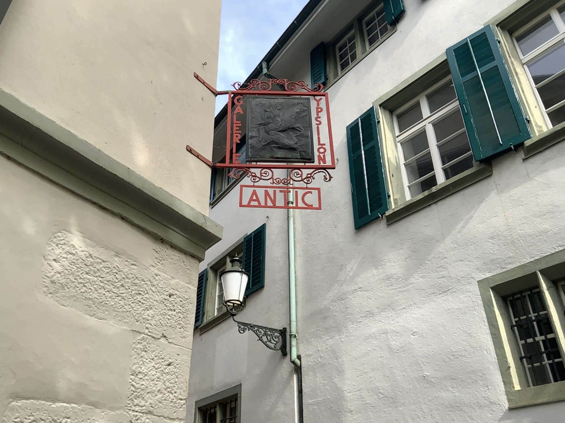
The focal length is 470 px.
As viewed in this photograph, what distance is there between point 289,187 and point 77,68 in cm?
119

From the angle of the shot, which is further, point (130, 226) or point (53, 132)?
point (130, 226)

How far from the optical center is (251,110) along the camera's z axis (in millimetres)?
2891

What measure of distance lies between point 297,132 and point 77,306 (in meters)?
1.60

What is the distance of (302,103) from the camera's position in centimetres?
294

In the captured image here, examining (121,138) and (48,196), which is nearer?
(48,196)

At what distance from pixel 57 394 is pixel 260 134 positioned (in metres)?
1.74

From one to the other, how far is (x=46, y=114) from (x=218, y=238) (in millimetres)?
966

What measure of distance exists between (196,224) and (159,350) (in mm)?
629

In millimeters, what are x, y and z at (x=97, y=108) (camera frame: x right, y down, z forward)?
(-800, -460, 2088)

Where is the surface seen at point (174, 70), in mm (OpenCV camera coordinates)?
(-589, -804, 2682)

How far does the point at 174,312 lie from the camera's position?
209cm

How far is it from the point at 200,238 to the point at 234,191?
14.6 inches

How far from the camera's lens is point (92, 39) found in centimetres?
219

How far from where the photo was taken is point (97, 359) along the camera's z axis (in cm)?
169

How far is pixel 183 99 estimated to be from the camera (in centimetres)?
266

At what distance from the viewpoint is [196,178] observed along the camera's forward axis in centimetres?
252

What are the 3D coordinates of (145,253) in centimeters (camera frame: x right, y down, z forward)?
(-58, 18, 205)

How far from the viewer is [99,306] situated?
1.77 metres

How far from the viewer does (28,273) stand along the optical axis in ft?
5.18
